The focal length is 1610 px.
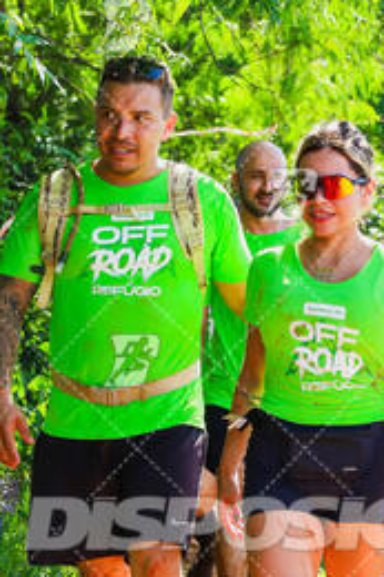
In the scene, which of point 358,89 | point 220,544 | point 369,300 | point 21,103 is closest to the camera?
point 369,300

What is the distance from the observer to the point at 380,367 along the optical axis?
463 centimetres

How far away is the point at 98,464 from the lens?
4.80 m

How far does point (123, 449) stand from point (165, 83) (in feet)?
3.64

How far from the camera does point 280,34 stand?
927cm

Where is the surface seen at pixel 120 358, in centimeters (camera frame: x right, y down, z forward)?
(-21, 21, 475)

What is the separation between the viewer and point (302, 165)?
186 inches

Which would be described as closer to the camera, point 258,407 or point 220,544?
point 258,407

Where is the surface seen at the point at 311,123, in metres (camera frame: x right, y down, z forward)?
(0.72, -0.99, 9.78)

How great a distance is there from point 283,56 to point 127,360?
16.9ft

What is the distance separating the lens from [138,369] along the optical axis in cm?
477

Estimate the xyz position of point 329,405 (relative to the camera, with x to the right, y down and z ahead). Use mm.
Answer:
(396, 335, 4629)

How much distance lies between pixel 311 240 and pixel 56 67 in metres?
3.48

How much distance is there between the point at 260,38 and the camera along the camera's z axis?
908 centimetres

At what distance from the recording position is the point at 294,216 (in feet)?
23.0

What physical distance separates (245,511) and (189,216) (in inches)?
35.0

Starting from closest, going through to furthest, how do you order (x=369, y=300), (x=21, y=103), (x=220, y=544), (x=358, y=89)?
(x=369, y=300), (x=220, y=544), (x=21, y=103), (x=358, y=89)

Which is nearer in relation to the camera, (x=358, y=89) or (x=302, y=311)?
(x=302, y=311)

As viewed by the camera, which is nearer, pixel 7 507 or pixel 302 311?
pixel 302 311

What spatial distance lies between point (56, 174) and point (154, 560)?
119 centimetres

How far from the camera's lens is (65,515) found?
4778 mm

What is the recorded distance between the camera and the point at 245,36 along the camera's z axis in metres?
9.10

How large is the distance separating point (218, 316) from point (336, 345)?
2.11 meters
